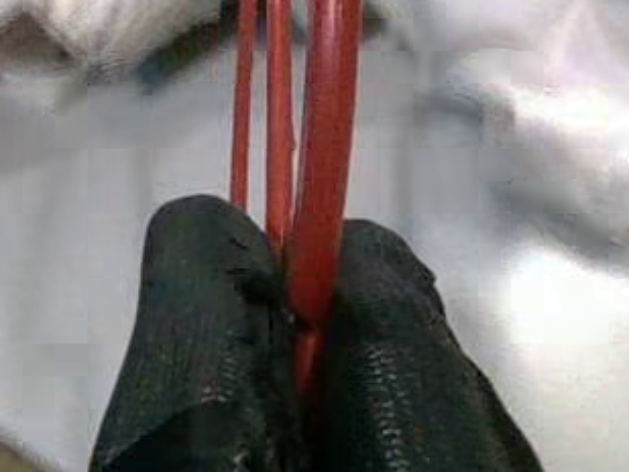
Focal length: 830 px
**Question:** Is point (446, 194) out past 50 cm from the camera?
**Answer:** No.

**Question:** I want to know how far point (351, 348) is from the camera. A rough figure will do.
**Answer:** 7 cm.

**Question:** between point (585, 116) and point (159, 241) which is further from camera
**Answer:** Point (585, 116).

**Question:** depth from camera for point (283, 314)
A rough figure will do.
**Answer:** 7 cm.

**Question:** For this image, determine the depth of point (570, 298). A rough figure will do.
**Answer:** 17 cm.

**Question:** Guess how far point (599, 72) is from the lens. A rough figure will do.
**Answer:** 19 cm.

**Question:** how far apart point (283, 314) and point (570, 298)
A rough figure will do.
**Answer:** 11 cm.

